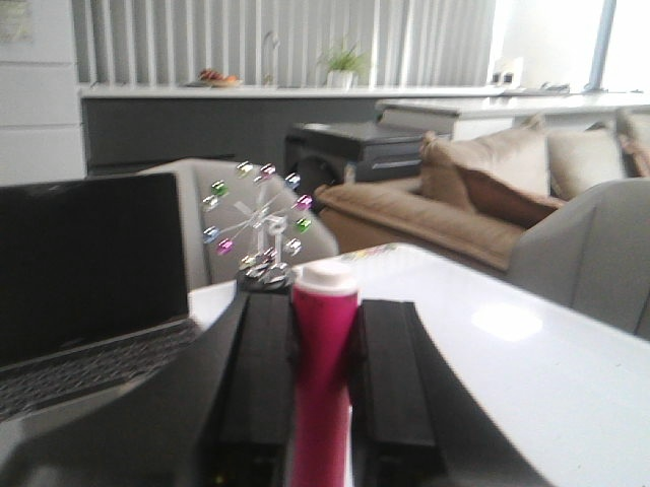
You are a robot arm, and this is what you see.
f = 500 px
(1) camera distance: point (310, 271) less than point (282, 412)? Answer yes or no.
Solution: No
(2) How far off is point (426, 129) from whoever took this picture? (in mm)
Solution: Around 2323 mm
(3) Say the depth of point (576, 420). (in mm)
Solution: Around 536 mm
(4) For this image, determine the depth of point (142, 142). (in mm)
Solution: Around 3050 mm
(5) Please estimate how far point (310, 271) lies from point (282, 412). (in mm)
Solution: Around 36 mm
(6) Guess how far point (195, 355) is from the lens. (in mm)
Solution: Around 87 mm
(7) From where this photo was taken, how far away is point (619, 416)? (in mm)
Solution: Around 543 mm
